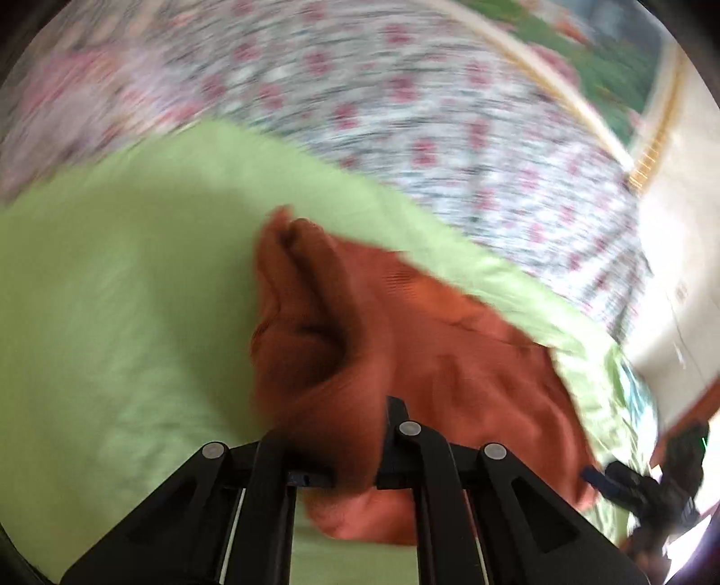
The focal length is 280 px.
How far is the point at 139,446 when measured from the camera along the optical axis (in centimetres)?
12.7

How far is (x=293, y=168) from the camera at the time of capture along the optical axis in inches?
16.07

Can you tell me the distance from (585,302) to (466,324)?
562 millimetres

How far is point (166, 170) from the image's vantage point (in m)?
0.30

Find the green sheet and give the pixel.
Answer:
(112,293)

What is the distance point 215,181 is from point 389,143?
0.980 feet

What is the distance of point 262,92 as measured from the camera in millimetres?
383

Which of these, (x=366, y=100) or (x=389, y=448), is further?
(x=366, y=100)

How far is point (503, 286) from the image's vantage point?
0.49m

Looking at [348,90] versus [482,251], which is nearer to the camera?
[348,90]

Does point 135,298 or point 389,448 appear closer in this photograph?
point 389,448

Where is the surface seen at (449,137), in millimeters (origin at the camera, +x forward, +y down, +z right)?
(414, -294, 167)

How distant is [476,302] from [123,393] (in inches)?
17.44

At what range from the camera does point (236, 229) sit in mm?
300

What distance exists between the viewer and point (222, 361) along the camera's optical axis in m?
0.20

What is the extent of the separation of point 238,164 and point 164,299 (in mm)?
262

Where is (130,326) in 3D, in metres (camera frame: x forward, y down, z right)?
(0.176, 0.020, -0.188)

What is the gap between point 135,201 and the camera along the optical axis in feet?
0.82
